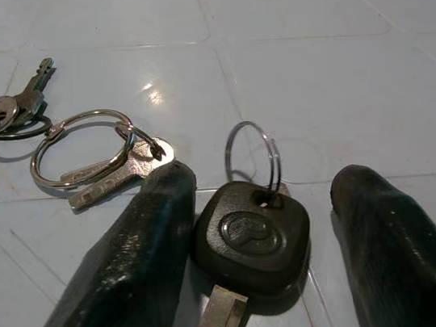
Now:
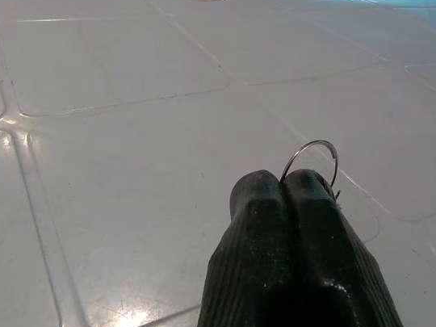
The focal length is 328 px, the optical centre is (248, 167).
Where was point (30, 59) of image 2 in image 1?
[226, 2]
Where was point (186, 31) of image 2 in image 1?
out of view
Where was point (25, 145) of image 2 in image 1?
[223, 58]
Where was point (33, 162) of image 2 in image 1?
[228, 69]
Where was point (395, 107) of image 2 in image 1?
out of view
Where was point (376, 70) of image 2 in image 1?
out of view
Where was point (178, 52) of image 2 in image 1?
[343, 2]
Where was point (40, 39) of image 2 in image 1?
out of view
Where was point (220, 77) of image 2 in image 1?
[381, 24]
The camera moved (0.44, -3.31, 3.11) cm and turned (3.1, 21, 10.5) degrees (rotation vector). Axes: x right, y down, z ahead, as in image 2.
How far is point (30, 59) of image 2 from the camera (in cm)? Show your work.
Same point in image 1: (226, 2)
Lens distortion: small
Without the rotation = (226, 2) rotated by (-3.1, -21, -10.5) degrees = (67, 25)
Disparity in x = 67 - 30 = 37 px
Pixels from centre = 67 - 248 = -181 px
Depth = (focal length × move right - pixels from centre × move ahead) / disparity = (328 × 0.44 - (-181) × 3.11) / 37 = (144.32 - (-562.91)) / 37 = 707.23 / 37 = 19.1 cm
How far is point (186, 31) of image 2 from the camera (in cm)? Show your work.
Same point in image 1: out of view, so can't triangulate
Estimated depth ≈ 23.7 cm
